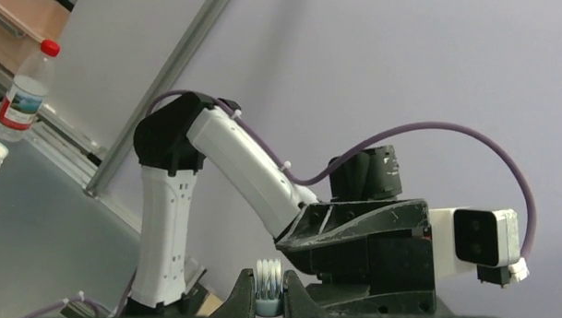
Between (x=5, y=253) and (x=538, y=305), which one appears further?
(x=538, y=305)

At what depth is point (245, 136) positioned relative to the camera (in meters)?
0.495

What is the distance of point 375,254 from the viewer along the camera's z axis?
324mm

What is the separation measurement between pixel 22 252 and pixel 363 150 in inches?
23.15

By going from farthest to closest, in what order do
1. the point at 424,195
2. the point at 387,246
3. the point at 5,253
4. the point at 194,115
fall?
the point at 424,195 → the point at 5,253 → the point at 194,115 → the point at 387,246

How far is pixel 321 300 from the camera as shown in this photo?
0.291 metres

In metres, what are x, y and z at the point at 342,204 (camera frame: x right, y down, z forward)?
(0.052, 0.038, 0.335)

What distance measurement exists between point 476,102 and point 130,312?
0.656 metres

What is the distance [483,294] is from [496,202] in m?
0.198

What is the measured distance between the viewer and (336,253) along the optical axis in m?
0.337

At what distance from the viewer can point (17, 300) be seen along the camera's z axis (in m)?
0.584

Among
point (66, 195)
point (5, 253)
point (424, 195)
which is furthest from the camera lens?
point (66, 195)

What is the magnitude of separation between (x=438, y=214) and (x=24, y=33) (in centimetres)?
109.5

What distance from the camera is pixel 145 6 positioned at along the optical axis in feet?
2.898

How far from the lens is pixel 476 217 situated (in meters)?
0.306

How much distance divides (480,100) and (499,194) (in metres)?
0.178

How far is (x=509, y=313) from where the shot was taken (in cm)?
78.9

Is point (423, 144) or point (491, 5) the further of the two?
point (423, 144)

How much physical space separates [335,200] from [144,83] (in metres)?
0.643

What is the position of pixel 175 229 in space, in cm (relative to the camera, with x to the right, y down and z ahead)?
(-14.8, 9.9, 55.9)

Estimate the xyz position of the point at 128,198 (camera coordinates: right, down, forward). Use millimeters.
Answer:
(-339, 89, 883)

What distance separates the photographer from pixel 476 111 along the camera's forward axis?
27.76 inches

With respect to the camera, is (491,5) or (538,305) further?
(538,305)
